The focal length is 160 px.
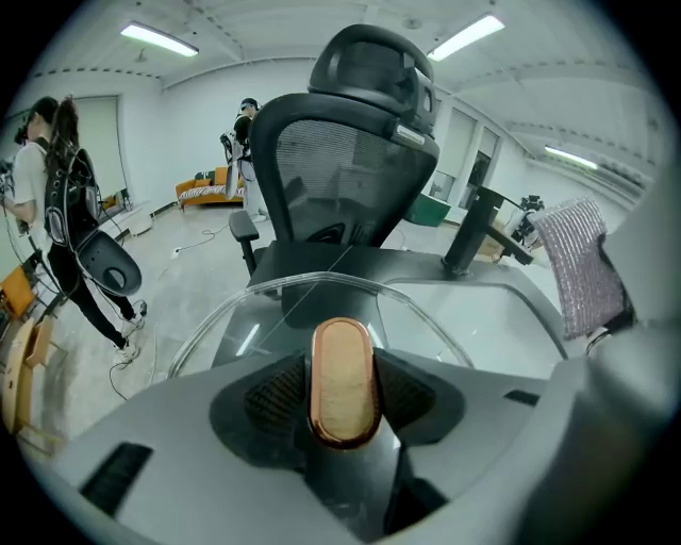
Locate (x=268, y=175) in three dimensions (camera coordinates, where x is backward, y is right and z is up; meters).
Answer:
(-0.224, -0.115, 0.154)

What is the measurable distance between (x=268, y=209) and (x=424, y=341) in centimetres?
33.4

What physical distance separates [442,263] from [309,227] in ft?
1.056

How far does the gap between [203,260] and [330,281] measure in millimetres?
1837

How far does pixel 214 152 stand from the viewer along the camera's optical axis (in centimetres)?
227.0

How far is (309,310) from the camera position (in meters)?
0.201

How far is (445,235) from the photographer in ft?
9.275

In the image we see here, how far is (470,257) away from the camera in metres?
0.286

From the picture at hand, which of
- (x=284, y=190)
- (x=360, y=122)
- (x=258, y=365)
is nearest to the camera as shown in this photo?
(x=258, y=365)

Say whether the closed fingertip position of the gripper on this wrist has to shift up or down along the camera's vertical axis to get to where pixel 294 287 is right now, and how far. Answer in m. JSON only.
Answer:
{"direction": "up", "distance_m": 0.028}

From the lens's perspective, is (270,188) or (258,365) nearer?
(258,365)

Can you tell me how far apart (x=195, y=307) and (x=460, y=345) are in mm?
1547

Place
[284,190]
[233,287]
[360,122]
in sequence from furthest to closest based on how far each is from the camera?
[233,287], [284,190], [360,122]

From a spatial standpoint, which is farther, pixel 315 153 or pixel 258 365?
pixel 315 153

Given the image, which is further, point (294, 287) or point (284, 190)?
point (284, 190)

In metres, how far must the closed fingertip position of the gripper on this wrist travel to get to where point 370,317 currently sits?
0.098

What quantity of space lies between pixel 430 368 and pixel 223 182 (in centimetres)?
374.5

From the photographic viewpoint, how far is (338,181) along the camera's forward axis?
11.88 inches

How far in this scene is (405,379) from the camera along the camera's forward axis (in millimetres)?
62

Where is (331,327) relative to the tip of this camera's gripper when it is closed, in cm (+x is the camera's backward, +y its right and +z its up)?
(1.2, -1.3, 1.8)

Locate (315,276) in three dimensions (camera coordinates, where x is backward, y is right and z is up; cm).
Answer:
(-25.0, -3.8, -0.9)

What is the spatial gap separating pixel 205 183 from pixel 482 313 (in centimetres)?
408.7

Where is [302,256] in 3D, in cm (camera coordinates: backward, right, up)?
(-29.0, -6.8, 2.7)

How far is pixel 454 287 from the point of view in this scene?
0.902 feet

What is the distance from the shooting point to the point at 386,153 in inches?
11.06

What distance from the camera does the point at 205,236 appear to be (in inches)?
67.66

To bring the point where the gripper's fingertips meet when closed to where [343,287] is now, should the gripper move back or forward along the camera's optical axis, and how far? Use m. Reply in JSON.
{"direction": "forward", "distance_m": 0.127}
